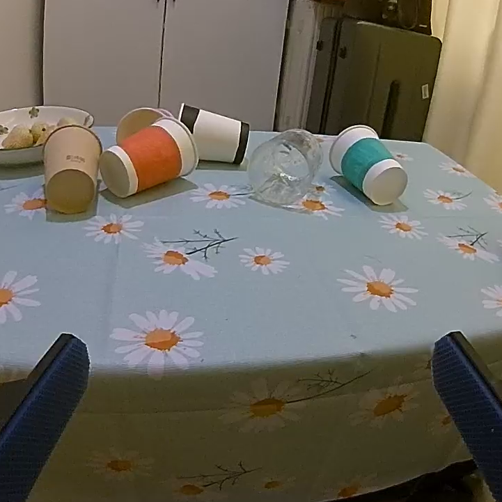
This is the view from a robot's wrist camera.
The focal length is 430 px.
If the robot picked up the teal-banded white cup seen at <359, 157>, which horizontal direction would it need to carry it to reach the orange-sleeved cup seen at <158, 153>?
left
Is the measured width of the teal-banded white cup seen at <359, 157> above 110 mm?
No.
